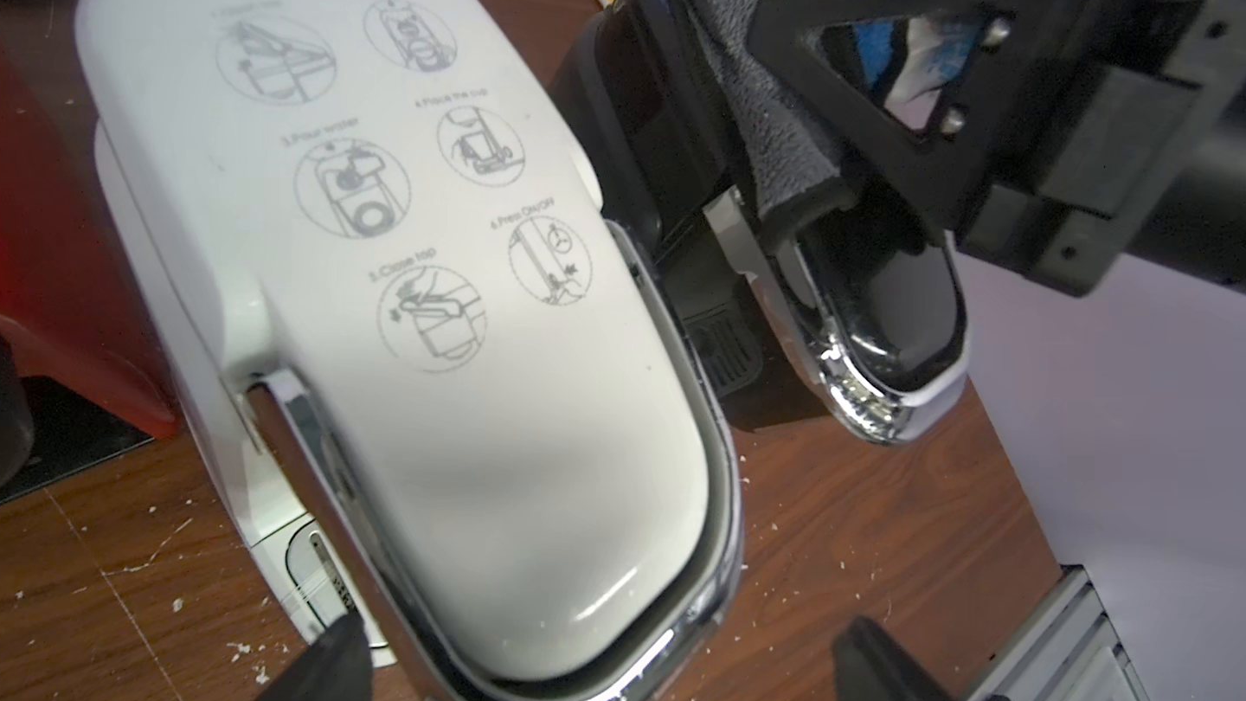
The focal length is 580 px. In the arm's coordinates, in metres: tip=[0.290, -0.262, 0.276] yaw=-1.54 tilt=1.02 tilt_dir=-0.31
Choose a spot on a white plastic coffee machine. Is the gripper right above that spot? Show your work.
White plastic coffee machine: pixel (439, 273)
Spot straight below the gripper: (556, 613)
Error right in the picture ≈ -0.028 m
Error up in the picture ≈ 0.062 m
Picture right, in the arm's axes = (cos(yaw), sin(yaw)) = (cos(-1.54), sin(-1.54)) = (0.031, -1.000)
Picture up, in the arm's axes = (-sin(yaw), cos(yaw)) = (1.000, 0.031)
Move = error right · picture right + error up · picture up = -0.028 · (0.031, -1.000) + 0.062 · (1.000, 0.031) = (0.061, 0.030) m
Goal = tip + move = (0.290, -0.262) + (0.061, 0.030) = (0.351, -0.232) m
Distance to move = √(0.061² + 0.030²) = 0.068 m
Lined up (within 0.02 m)? 0.068 ≥ 0.02, so no
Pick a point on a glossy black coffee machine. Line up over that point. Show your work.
Glossy black coffee machine: pixel (882, 293)
Spot straight below the gripper: (556, 613)
Error right in the picture ≈ 0.126 m
Error up in the picture ≈ 0.093 m
Picture right, in the arm's axes = (cos(yaw), sin(yaw)) = (cos(-1.54), sin(-1.54)) = (0.031, -1.000)
Picture up, in the arm's axes = (-sin(yaw), cos(yaw)) = (1.000, 0.031)
Move = error right · picture right + error up · picture up = 0.126 · (0.031, -1.000) + 0.093 · (1.000, 0.031) = (0.097, -0.123) m
Goal = tip + move = (0.290, -0.262) + (0.097, -0.123) = (0.387, -0.385) m
Distance to move = √(0.097² + (-0.123)²) = 0.157 m
Lined up already (within 0.02 m)? 0.157 ≥ 0.02, so no
